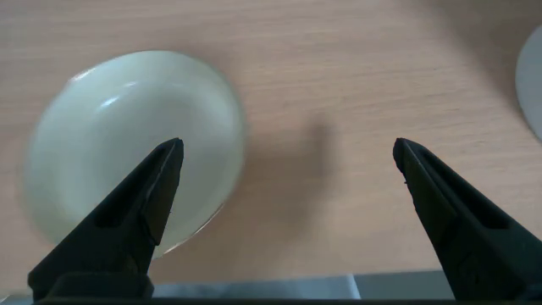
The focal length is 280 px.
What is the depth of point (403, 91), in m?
0.196
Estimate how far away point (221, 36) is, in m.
0.229
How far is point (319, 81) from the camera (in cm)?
20.6
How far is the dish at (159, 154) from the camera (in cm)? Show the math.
Physical size ≈ 14.2 cm
Edge pixels: (32, 135), (241, 167)
Size in the image = √((241 − 32)² + (167 − 135)²) = 211 px
Distance from the camera = focal length × physical size ÷ size in the image = 280 × 14.2 ÷ 211 = 18.8 cm
